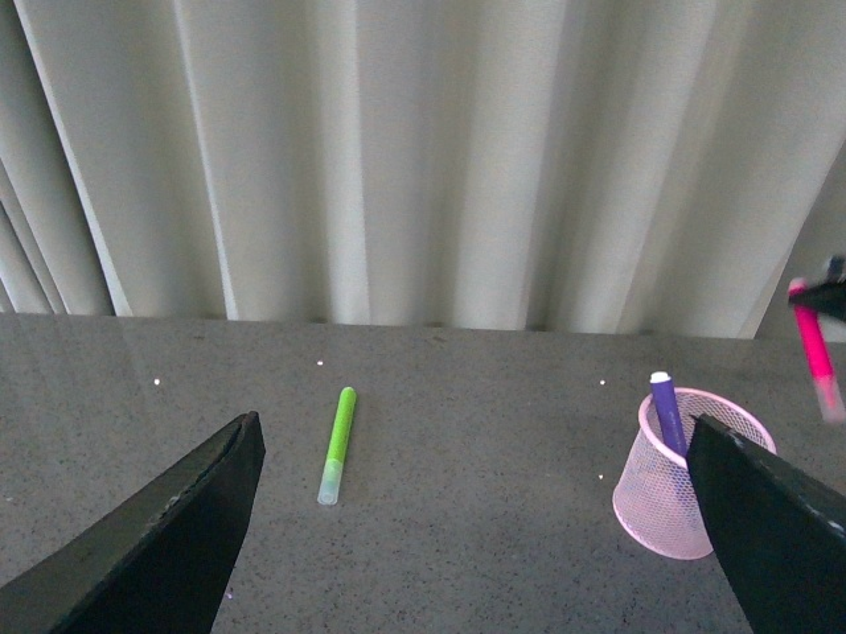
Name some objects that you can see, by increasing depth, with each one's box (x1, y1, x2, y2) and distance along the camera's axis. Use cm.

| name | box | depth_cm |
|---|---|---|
| pink mesh cup | [612, 388, 776, 560] | 38.3 |
| purple marker | [650, 371, 687, 457] | 38.9 |
| green marker | [317, 387, 357, 506] | 42.5 |

